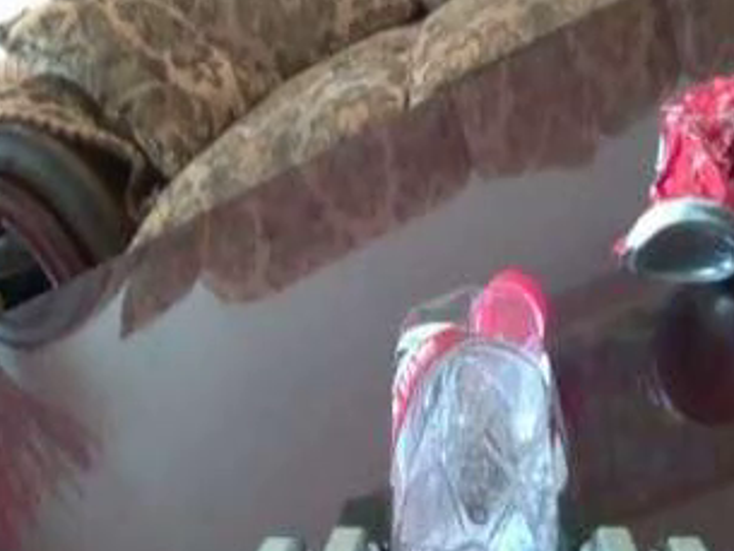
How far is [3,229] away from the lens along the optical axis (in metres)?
1.40

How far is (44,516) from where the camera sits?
47.8 centimetres

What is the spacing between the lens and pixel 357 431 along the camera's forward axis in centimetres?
38.9

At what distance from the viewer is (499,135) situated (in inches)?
25.45

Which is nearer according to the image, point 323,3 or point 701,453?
point 701,453

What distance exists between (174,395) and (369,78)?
0.90 metres

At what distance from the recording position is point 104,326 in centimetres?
73.5

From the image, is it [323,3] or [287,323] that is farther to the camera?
[323,3]

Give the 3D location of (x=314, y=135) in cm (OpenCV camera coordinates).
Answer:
(-8.3, -16.8, 125.8)

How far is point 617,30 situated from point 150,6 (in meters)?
1.13

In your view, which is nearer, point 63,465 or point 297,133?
point 63,465

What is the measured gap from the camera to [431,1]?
1.71 meters

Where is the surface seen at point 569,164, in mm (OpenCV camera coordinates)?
(139, -57, 529)

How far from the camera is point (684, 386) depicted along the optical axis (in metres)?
0.30

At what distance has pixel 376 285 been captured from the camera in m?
0.52

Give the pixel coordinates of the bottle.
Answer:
(475, 443)

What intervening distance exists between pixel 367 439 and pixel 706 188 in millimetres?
178

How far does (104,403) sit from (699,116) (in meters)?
0.43
